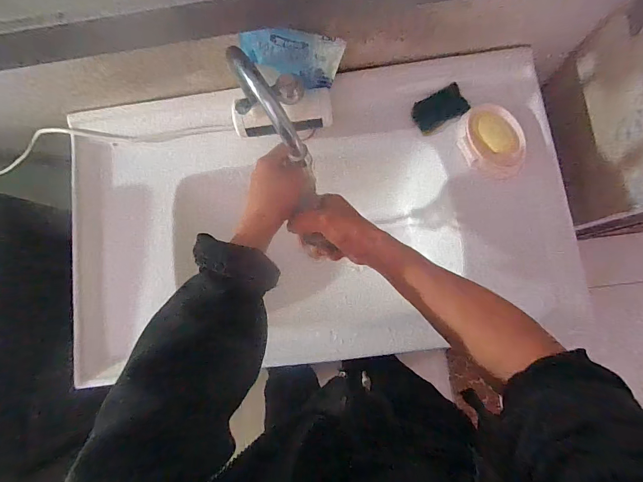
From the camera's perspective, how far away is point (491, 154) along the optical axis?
1.857 ft

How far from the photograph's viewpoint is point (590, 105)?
0.57 m

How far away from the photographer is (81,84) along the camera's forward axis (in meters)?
0.53

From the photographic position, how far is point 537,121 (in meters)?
0.56

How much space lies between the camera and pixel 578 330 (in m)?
0.53

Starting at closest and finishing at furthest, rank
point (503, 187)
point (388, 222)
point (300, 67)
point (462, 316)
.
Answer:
point (462, 316) < point (300, 67) < point (503, 187) < point (388, 222)

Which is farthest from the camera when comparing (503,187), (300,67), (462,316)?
(503,187)

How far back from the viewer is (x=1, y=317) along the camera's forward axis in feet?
1.85

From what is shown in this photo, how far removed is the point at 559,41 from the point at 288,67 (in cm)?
52.9

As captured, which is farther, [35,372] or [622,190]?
[35,372]

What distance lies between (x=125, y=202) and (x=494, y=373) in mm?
609

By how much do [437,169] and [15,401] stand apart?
0.78m

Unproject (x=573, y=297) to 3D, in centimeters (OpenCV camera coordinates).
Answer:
(37.8, 8.5, 52.7)

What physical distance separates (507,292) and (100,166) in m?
0.71

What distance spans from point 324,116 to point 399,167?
0.16 meters

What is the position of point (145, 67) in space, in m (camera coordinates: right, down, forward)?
(-0.263, -0.259, 0.525)

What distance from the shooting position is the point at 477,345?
357 mm

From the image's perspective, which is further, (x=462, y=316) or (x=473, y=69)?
(x=473, y=69)

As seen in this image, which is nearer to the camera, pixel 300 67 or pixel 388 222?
pixel 300 67

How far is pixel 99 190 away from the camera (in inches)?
23.73

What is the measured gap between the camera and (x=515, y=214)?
562mm

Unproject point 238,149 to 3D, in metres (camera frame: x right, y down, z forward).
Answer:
(-0.147, -0.163, 0.623)

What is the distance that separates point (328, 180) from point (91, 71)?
394 millimetres
